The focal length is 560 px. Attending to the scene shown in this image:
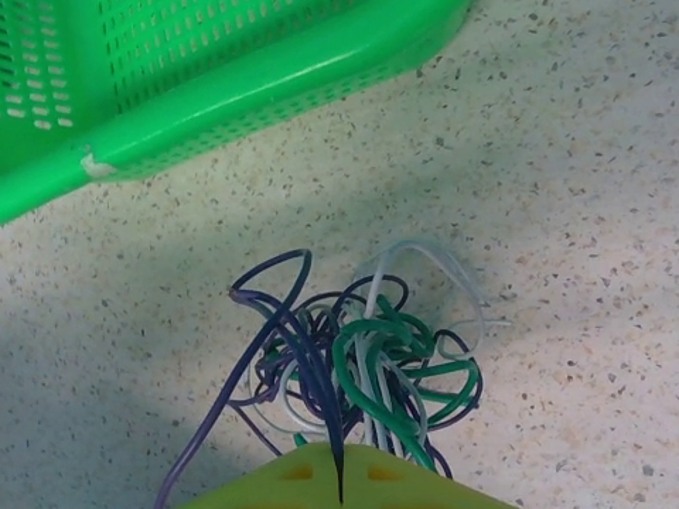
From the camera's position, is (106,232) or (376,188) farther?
(106,232)

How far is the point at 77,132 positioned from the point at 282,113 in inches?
4.47

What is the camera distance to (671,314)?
0.632ft

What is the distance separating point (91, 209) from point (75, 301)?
0.050 metres

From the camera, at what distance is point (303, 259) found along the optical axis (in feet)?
0.806

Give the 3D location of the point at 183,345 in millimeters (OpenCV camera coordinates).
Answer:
(-76, 44, 268)

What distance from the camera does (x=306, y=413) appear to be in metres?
0.241

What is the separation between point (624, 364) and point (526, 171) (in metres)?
0.079

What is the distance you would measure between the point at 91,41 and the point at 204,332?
0.167 metres

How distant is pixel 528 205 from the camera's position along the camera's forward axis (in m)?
0.213

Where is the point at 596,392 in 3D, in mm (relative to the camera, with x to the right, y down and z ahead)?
(93, 50, 200)

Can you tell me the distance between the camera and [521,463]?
20.8cm

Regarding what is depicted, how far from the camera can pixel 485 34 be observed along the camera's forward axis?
0.223 m

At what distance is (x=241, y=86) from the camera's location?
0.150 m

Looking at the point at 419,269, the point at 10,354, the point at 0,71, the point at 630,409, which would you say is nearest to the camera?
the point at 630,409

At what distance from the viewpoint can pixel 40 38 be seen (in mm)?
278

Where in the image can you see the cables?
(354, 349)

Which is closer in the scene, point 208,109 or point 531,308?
point 208,109
